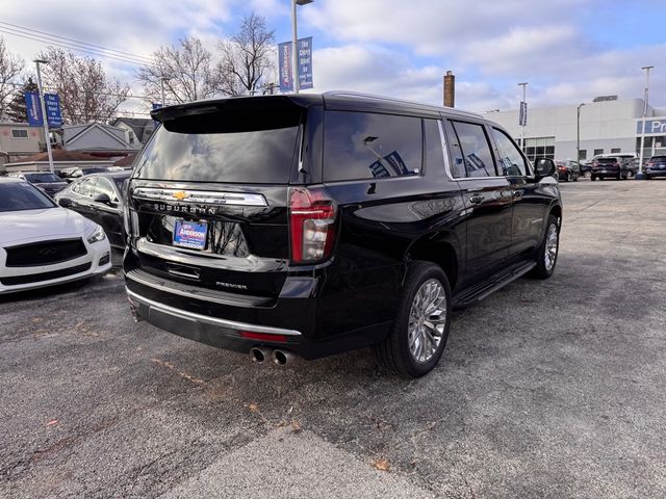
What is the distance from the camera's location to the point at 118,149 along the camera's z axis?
56406 millimetres

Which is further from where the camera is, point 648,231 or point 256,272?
point 648,231

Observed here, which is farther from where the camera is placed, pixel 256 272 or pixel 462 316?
pixel 462 316

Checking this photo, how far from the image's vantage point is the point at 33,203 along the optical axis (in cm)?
691

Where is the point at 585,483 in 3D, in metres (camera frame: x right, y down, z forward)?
(1.24, 1.15, 2.38)

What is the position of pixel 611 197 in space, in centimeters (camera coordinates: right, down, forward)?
(1109, -209, 1934)

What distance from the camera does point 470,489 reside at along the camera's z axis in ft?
7.72

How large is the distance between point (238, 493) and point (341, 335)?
1.00 metres

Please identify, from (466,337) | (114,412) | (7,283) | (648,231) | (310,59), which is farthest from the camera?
(310,59)

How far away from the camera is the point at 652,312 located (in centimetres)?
498

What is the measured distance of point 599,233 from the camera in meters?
10.2

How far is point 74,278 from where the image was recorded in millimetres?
6031

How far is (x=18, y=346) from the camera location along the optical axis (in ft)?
14.1

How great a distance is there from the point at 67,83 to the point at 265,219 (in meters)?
68.7

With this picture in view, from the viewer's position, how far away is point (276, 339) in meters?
2.76

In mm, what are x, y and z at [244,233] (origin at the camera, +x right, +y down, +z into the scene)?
(-518, -94, 2824)

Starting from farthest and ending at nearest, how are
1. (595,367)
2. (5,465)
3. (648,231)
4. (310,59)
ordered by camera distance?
(310,59)
(648,231)
(595,367)
(5,465)

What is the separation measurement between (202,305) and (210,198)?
0.65 m

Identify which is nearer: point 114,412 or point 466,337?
point 114,412

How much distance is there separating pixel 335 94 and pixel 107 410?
2.51 meters

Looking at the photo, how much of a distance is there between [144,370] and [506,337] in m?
3.08

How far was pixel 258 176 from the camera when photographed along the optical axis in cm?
282

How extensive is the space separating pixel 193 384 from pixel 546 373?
260 centimetres
